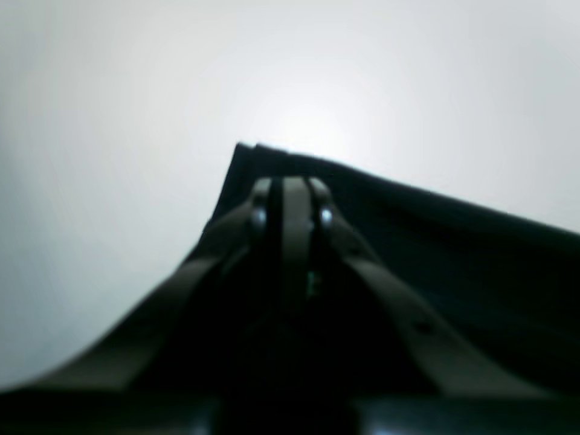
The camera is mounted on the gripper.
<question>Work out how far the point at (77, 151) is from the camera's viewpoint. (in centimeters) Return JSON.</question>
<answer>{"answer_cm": 18.5}</answer>
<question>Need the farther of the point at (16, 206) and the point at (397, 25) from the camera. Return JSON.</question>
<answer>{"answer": "point at (397, 25)"}</answer>
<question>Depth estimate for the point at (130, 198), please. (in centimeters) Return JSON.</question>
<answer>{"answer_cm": 17.7}</answer>
